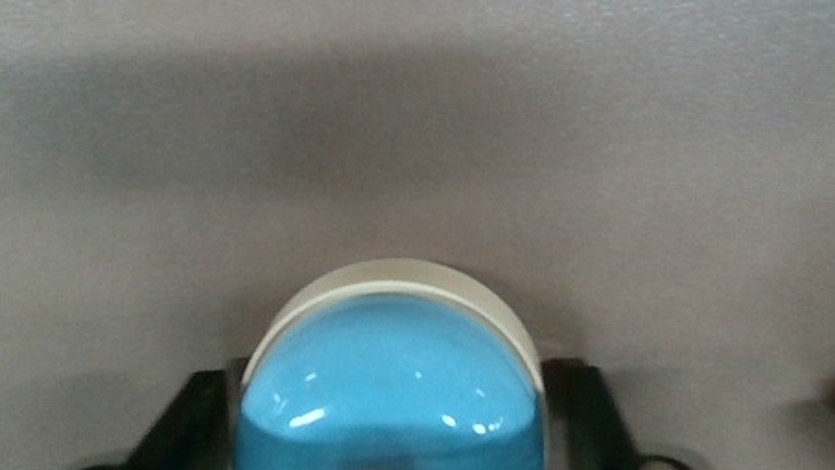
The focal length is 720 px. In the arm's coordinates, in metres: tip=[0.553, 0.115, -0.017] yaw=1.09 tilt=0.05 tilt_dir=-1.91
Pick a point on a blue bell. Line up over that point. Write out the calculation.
Blue bell: pixel (389, 417)
Where the gripper would land: (395, 393)
Error right in the picture: about 0.004 m
Error up in the picture: about 0.019 m (measured parallel to the ground, though from here the point appears below the landing spot)
Picture right, in the arm's axes = (cos(yaw), sin(yaw)) = (cos(1.09), sin(1.09)) = (0.462, 0.887)
Picture up, in the arm's axes = (-sin(yaw), cos(yaw)) = (-0.887, 0.462)
Move = error right * picture right + error up * picture up = 0.004 * (0.462, 0.887) + 0.019 * (-0.887, 0.462) = (-0.015, 0.012) m
Target = tip + move = (0.553, 0.115) + (-0.015, 0.012) = (0.538, 0.127) m
Distance to move = sqrt((-0.015)^2 + 0.012^2) = 0.019 m
Lined up already (within 0.02 m)? 0.019 < 0.02, so yes
